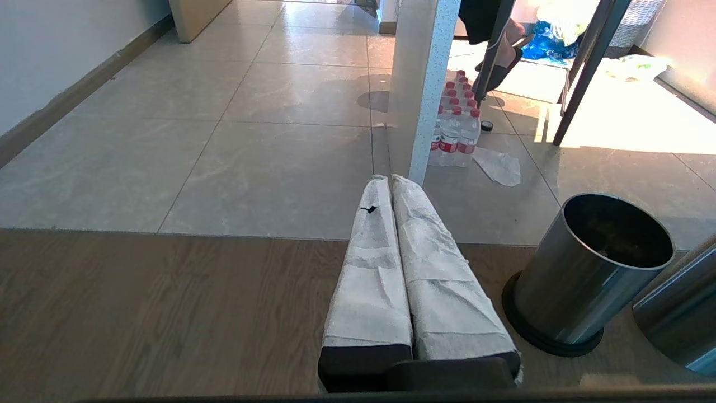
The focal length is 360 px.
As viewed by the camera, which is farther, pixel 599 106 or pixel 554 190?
pixel 599 106

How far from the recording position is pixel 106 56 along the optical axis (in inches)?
64.78

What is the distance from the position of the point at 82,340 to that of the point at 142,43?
1713mm

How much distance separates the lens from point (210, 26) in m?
2.274

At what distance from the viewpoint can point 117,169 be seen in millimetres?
1185

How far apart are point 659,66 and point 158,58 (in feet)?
8.665

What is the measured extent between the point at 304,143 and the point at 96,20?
1129 mm

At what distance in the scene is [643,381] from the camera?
741 millimetres

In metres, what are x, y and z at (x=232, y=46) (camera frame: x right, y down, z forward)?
(-0.703, -0.901, 2.039)

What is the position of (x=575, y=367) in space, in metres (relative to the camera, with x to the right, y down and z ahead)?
(0.475, 0.352, 0.782)

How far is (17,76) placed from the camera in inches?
47.83

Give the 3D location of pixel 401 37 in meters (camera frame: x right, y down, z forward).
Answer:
(0.132, -0.505, 1.082)

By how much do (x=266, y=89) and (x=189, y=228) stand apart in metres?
0.880

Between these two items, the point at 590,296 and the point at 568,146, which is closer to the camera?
the point at 590,296

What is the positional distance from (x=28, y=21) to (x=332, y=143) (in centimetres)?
111.9

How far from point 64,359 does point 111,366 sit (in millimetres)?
99

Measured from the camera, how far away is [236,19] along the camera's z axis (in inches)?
94.44

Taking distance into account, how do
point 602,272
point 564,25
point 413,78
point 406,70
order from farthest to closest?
point 564,25 → point 406,70 → point 413,78 → point 602,272

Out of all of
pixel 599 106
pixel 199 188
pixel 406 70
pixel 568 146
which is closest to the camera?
pixel 406 70

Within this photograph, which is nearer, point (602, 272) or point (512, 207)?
point (602, 272)

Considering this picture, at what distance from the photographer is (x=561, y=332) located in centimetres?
77.3

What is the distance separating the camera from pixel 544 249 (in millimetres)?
743

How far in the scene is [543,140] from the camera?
1.454 m
